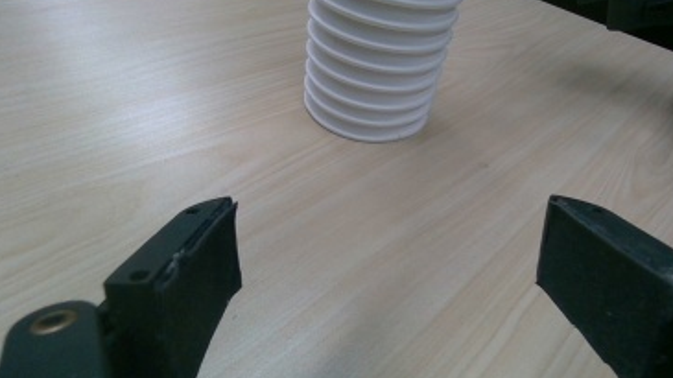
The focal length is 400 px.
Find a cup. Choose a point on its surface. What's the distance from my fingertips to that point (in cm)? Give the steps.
Where the fingertips would meet: at (384, 220), depth ≈ 11.4 cm
Cup: at (384, 13), depth ≈ 20.0 cm
Ahead = object depth − fingertip depth = 20.0 − 11.4 = 8.6 cm
Right of the fingertips ≈ 0.7 cm
Down from the fingertips ≈ -9.8 cm
Distance = √(ahead² + right² + down²) = √(8.6² + 0.7² + (-9.8)²) = 13.1 cm
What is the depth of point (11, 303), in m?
0.15
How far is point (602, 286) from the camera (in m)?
0.08
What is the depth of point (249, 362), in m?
0.15
